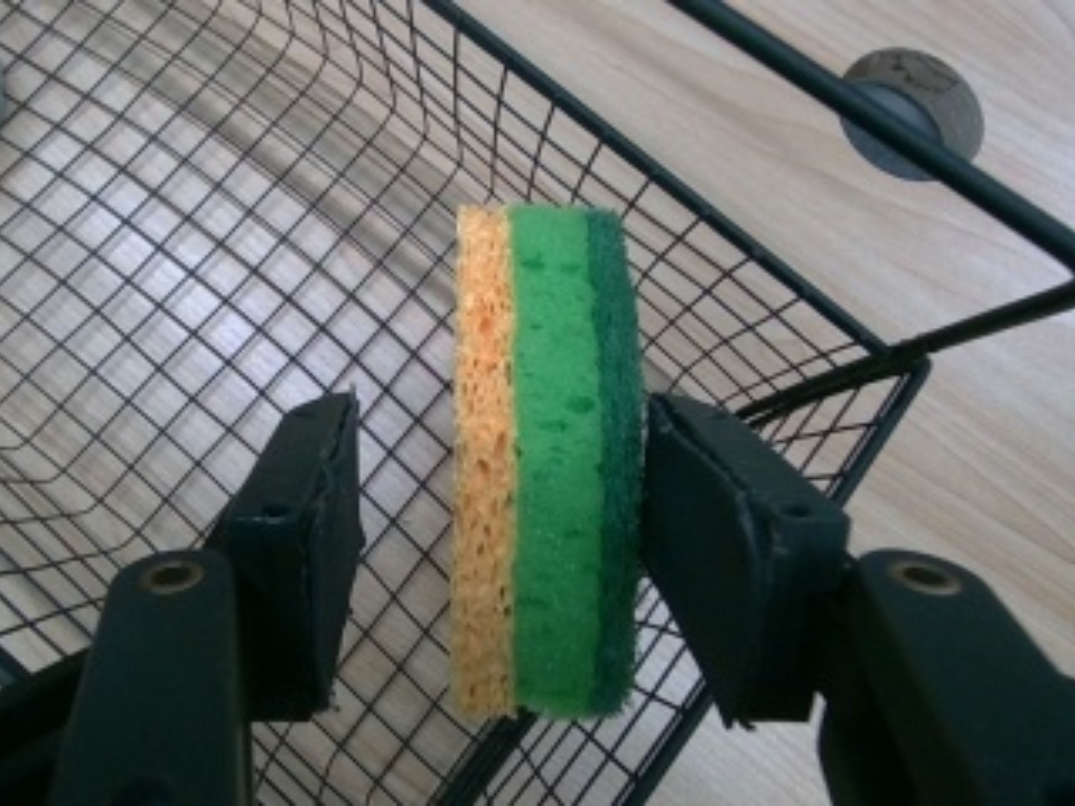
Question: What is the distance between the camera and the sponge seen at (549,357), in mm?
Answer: Roughly 111 millimetres

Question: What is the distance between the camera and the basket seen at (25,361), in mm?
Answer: Roughly 203 millimetres

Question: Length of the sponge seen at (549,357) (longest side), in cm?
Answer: Roughly 8.0 centimetres

